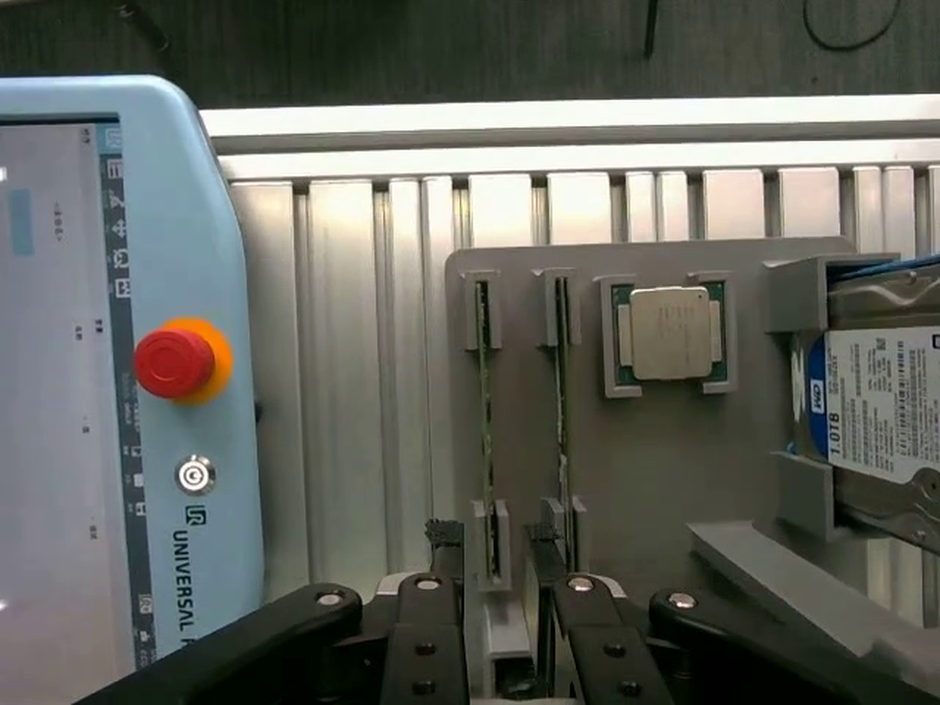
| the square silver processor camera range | 27.2 cm |
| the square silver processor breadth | 3.9 cm |
